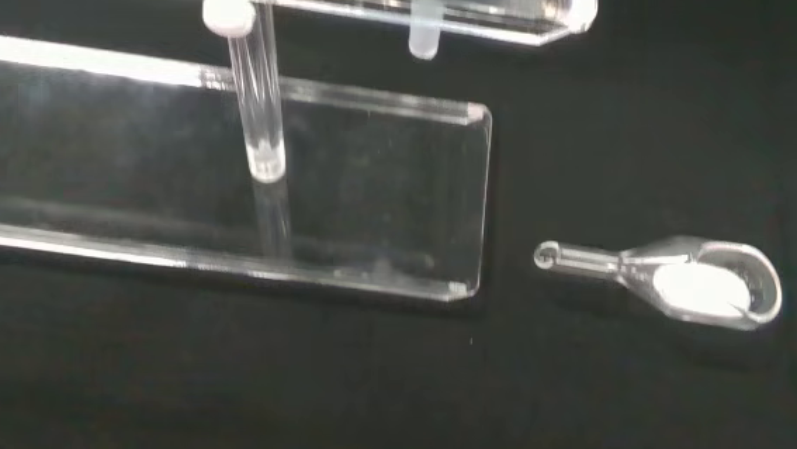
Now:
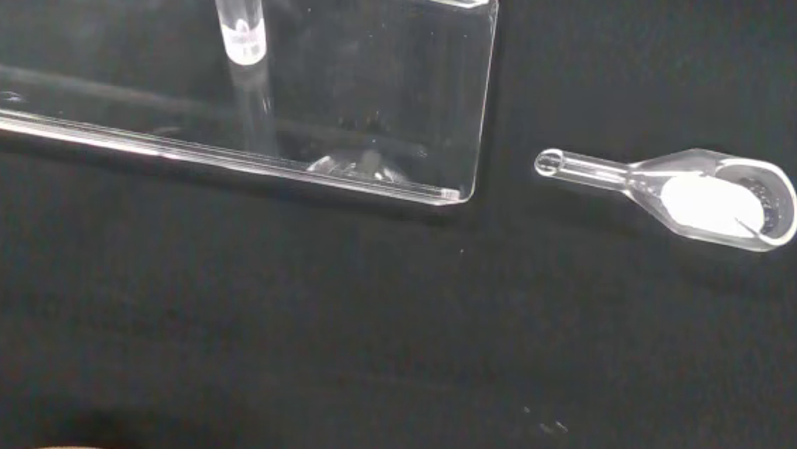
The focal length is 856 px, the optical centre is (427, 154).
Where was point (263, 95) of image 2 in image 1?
[283, 208]
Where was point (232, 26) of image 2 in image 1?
[256, 147]
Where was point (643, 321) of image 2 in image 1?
[645, 400]
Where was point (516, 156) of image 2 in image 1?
[516, 249]
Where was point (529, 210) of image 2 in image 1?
[531, 300]
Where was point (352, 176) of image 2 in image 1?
[367, 277]
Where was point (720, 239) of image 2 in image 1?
[711, 320]
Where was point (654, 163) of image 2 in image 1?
[643, 251]
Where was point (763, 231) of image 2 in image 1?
[750, 310]
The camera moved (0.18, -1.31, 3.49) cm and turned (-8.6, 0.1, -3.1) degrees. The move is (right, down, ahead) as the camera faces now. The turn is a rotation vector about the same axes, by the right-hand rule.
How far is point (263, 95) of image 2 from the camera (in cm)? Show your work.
Match in image 1: (283, 208)
Lens distortion: small
Corrected for the turn = (283, 208) rotated by (8.6, -0.1, 3.1) degrees = (282, 71)
Parallax in y = 71 - 95 = -24 px
Pixels from centre = 71 - 154 = -83 px
Depth = (focal length × move down - pixels from centre × move ahead) / parallax = (856 × (-1.31) - (-83) × 3.49) / (-24) = (-1121.36 - (-289.67)) / (-24) = -831.69 / (-24) = 34.7 cm
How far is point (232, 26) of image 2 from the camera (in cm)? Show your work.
Match in image 1: (256, 147)
Lens distortion: small
Corrected for the turn = (256, 147) rotated by (8.6, -0.1, 3.1) degrees = (256, 8)
Parallax in x = 256 - 232 = 24 px
Pixels from centre = 256 - 427 = -171 px
Depth = (focal length × move right - pixels from centre × move ahead) / parallax = (856 × 0.18 - (-171) × 3.49) / 24 = (154.08 - (-596.79)) / 24 = 750.87 / 24 = 31.3 cm
